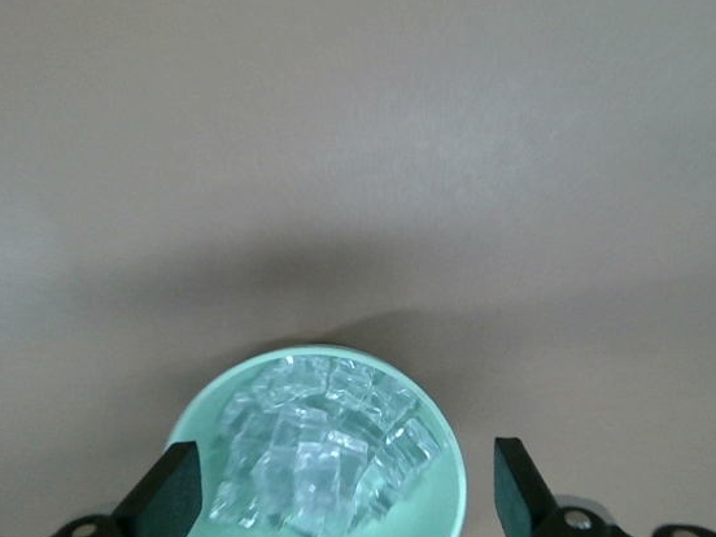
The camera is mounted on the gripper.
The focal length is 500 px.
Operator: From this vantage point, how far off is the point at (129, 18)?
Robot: approx. 0.253 meters
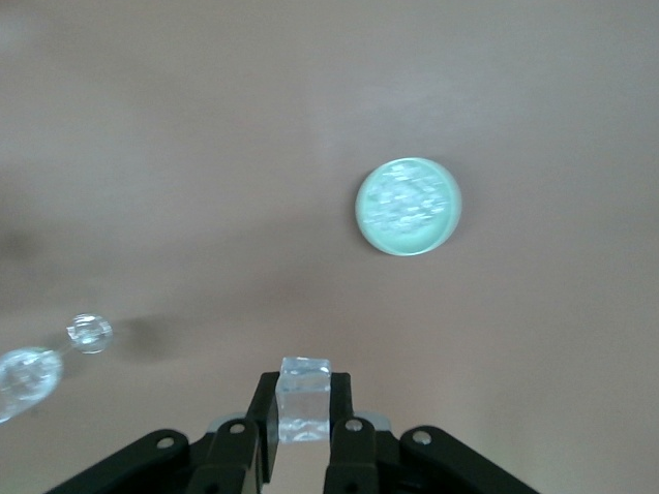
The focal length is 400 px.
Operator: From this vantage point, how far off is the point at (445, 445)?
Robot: approx. 0.105 meters
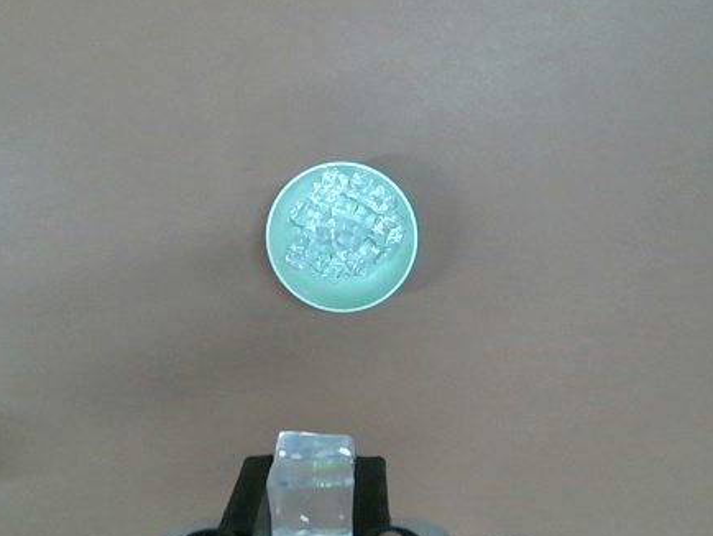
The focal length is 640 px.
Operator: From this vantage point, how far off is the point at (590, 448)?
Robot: approx. 0.651 meters
